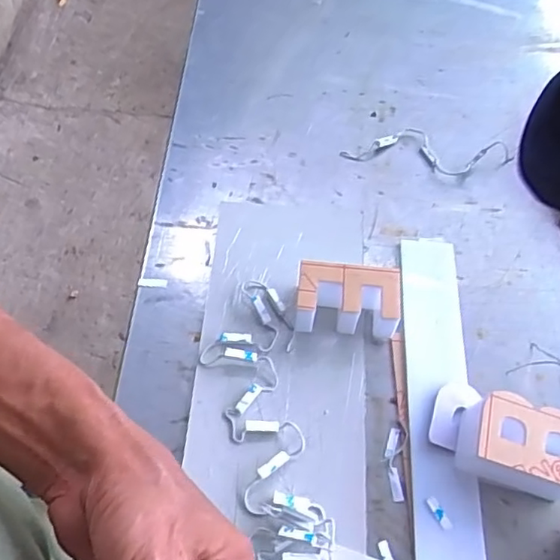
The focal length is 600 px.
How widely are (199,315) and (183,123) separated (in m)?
0.228

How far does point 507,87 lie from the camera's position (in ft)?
2.276

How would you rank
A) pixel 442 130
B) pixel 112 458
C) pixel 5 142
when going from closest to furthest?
pixel 112 458 → pixel 442 130 → pixel 5 142

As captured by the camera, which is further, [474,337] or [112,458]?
[474,337]

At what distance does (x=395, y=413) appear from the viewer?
48.1 cm

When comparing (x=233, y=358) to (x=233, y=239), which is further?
(x=233, y=239)

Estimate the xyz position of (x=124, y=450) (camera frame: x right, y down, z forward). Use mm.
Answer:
(-70, 76, 268)

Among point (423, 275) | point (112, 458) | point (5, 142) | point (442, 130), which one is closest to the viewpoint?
point (112, 458)

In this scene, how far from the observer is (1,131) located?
1631 mm

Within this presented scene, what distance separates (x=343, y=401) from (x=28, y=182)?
4.345ft

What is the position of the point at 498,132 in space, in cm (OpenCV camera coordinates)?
(23.7, -16.0, 64.4)

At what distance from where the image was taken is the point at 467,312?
52.9 centimetres

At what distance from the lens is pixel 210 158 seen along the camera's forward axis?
609mm

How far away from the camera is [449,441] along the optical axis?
0.461 metres

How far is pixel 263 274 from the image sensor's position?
536 mm

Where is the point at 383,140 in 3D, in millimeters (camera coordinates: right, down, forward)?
(109, -147, 627)

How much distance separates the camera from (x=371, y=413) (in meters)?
0.480

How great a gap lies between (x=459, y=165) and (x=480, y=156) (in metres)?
0.024

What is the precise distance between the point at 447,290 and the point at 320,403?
6.14 inches

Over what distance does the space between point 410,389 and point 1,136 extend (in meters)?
1.503

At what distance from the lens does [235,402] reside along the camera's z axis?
471mm

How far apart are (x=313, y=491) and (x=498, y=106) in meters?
0.478

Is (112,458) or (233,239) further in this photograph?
(233,239)
